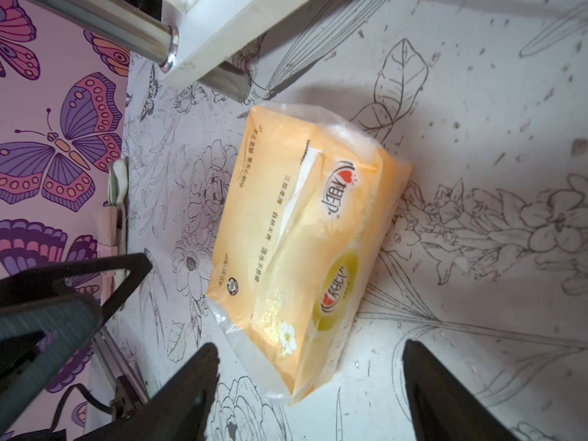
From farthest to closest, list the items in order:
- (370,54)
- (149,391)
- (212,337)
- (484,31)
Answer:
(149,391) > (212,337) > (370,54) > (484,31)

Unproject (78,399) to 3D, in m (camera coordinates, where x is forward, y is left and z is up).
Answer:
(0.564, 0.454, -0.353)

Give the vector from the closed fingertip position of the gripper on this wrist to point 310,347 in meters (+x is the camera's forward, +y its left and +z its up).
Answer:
(0.020, 0.000, -0.005)

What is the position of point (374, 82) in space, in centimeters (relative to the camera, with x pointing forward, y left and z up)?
(14.3, -4.8, 7.7)

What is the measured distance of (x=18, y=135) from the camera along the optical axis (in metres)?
0.47

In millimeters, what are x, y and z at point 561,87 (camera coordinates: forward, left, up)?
(88, -104, 48)

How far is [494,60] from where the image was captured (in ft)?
0.34

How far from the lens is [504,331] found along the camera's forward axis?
0.10 m

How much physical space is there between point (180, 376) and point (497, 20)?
18.1cm

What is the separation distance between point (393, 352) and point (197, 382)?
96 millimetres

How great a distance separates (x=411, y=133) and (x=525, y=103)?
0.05m

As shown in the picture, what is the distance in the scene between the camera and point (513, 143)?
9.7 cm

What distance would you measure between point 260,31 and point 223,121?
5.21 inches

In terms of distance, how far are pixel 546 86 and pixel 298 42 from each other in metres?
0.16

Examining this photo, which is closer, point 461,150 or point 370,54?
point 461,150

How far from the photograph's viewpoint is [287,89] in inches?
7.65

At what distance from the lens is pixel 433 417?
7.7 cm

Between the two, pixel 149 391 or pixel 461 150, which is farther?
pixel 149 391

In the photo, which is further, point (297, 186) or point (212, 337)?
point (212, 337)

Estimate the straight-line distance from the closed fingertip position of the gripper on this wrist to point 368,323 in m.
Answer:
0.06

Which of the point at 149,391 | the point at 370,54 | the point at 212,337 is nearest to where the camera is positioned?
the point at 370,54

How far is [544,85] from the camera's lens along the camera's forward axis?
0.09 metres

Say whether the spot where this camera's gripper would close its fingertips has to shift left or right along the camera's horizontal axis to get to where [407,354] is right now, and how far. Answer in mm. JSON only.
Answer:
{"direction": "right", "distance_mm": 36}

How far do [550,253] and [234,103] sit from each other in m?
0.25

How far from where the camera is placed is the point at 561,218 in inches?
3.40

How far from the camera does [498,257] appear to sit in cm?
9.9

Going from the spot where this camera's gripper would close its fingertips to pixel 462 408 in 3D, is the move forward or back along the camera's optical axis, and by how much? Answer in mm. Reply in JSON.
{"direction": "back", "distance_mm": 34}
